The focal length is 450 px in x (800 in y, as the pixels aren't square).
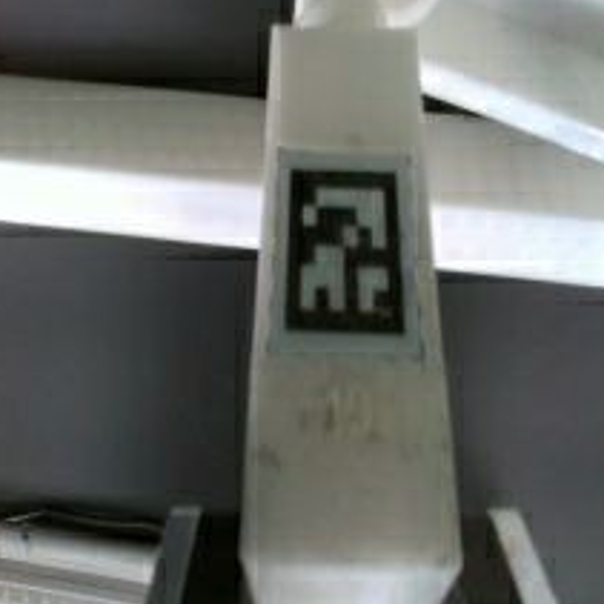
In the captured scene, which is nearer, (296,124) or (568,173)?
(296,124)

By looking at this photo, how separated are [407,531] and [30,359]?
0.997ft

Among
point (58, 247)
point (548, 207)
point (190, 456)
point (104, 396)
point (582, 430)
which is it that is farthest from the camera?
point (190, 456)

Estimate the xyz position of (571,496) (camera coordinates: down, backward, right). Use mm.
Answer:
(77, -318, 190)

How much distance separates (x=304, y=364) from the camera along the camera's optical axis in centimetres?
7.4

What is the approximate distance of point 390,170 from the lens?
85 millimetres

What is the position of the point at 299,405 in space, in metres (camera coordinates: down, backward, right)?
(0.009, -0.072, 0.000)

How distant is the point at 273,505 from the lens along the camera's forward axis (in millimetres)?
68

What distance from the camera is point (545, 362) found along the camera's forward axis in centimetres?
25.2

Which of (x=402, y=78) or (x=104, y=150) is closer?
(x=402, y=78)

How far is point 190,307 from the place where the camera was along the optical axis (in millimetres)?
260

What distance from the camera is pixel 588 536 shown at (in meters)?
0.344

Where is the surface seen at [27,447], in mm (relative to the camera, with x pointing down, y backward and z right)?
(65, -362, -218)

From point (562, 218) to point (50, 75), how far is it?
0.679 ft

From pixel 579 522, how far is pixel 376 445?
338 millimetres

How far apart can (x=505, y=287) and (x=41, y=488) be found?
0.380 metres

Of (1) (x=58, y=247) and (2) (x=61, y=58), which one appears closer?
(2) (x=61, y=58)

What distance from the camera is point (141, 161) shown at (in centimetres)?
17.5

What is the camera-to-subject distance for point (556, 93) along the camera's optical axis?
157 mm

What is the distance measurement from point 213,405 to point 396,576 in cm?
25.2

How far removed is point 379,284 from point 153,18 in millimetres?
134

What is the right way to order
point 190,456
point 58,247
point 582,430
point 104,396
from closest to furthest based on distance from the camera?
point 58,247 < point 582,430 < point 104,396 < point 190,456

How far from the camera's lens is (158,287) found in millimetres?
254
